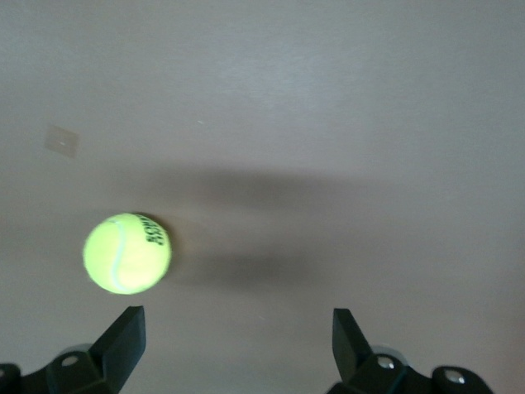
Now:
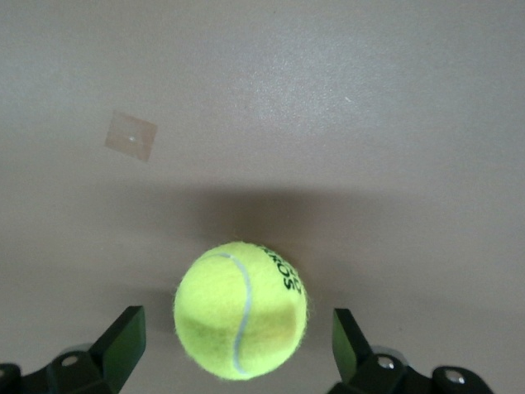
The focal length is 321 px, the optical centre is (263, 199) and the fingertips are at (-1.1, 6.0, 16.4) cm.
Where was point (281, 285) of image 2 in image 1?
[144, 239]
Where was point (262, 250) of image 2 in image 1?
[139, 218]
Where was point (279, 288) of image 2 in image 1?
[142, 241]
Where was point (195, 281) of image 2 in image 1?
[92, 236]
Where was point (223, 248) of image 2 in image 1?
[114, 217]
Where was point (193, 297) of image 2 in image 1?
[90, 245]
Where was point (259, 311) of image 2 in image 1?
[127, 254]
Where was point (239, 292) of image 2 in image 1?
[116, 243]
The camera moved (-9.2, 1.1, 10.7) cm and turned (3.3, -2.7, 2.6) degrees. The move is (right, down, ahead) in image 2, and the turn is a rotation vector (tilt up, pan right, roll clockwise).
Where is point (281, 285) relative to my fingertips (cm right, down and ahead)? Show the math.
In image 1: (144, 239)
Lens distortion: small
With the camera's turn undone = (144, 239) rotated by (-3.3, 2.7, -2.6) degrees = (162, 262)
Parallax in x = 162 - 281 = -119 px
Pixels from centre = 162 - 263 = -101 px
Depth = (focal length * move right - pixels from centre * move ahead) / parallax = (321 * (-9.2) - (-101) * 10.7) / (-119) = (-2953.2 - (-1080.7)) / (-119) = -1872.5 / (-119) = 15.7 cm
Right of the camera = (x - centre x) * depth / focal length = (281 - 263) * 15.7 / 321 = 0.9 cm
Down from the camera = (y - centre y) * depth / focal length = (285 - 199) * 15.7 / 321 = 4.2 cm
From the fingertips = (right, down, depth) - fingertips = (0.9, 4.2, 15.7) - (-1.1, 6.0, 16.4) = (2.0, -1.8, -0.7) cm
Is that point where the fingertips would close? no
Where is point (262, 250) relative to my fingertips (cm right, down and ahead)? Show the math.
In image 1: (139, 218)
Lens distortion: small
With the camera's turn undone = (139, 218) rotated by (-3.3, 2.7, -2.6) degrees = (157, 241)
Parallax in x = 157 - 262 = -105 px
Pixels from centre = 157 - 263 = -106 px
Depth = (focal length * move right - pixels from centre * move ahead) / parallax = (321 * (-9.2) - (-106) * 10.7) / (-105) = (-2953.2 - (-1134.2)) / (-105) = -1819 / (-105) = 17.3 cm
Right of the camera = (x - centre x) * depth / focal length = (262 - 263) * 17.3 / 321 = -0.1 cm
Down from the camera = (y - centre y) * depth / focal length = (250 - 199) * 17.3 / 321 = 2.7 cm
From the fingertips = (right, down, depth) - fingertips = (-0.1, 2.7, 17.3) - (-1.1, 6.0, 16.4) = (1.0, -3.3, 0.9) cm
Is that point where the fingertips would close? no
